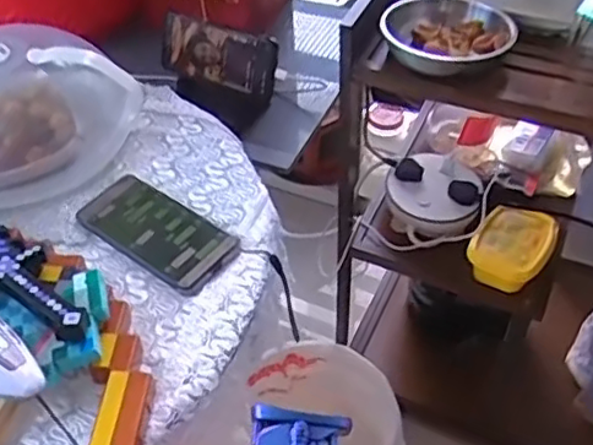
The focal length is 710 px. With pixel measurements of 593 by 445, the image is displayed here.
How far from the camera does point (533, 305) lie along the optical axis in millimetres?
804

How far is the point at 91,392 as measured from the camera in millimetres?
542

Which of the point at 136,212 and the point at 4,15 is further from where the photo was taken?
the point at 4,15

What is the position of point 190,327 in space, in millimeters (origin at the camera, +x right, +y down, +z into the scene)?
(-86, 86, 574)

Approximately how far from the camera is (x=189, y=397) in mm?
536

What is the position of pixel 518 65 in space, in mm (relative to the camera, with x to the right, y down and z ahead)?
(201, -142, 652)

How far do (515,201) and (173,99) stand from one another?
1.364 ft

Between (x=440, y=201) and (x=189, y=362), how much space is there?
1.318ft

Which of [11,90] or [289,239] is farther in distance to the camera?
[289,239]

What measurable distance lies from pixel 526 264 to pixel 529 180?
0.443ft

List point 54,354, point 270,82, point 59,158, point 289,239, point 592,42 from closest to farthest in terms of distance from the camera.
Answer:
1. point 54,354
2. point 592,42
3. point 59,158
4. point 270,82
5. point 289,239

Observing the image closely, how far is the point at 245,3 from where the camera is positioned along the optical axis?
0.891 metres

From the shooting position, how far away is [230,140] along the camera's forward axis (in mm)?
718

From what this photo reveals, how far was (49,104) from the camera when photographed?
0.708 meters

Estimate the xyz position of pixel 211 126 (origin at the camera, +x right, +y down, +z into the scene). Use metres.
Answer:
(-0.088, -0.098, 0.725)

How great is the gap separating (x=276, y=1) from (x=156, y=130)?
320mm

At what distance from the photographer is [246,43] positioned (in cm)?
77.6

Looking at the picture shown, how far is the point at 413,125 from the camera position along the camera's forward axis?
4.066 ft

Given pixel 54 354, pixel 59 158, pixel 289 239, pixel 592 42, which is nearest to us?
pixel 54 354

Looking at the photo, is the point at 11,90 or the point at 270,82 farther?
the point at 270,82

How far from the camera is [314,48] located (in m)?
1.164

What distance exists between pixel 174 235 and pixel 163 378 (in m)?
0.138

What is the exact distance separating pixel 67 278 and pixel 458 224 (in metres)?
0.450
